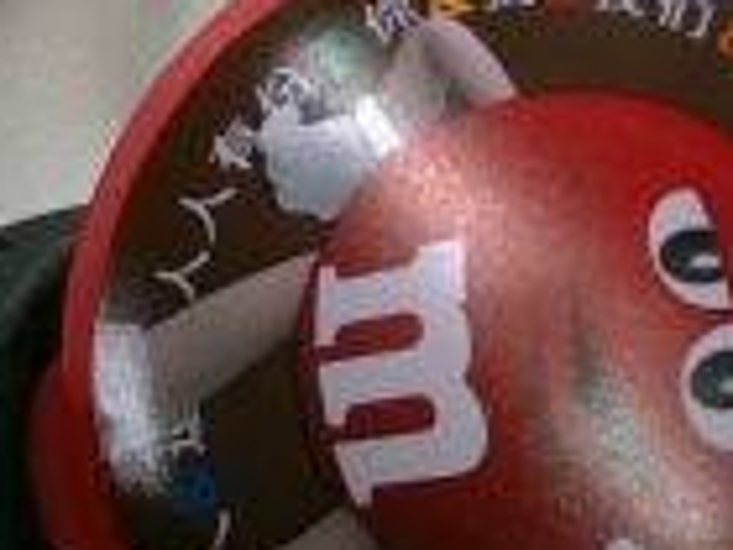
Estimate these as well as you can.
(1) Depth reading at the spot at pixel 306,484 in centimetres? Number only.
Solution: 7.0
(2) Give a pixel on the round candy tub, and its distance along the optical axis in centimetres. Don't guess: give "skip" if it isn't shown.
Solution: 552,364, 7.1 cm
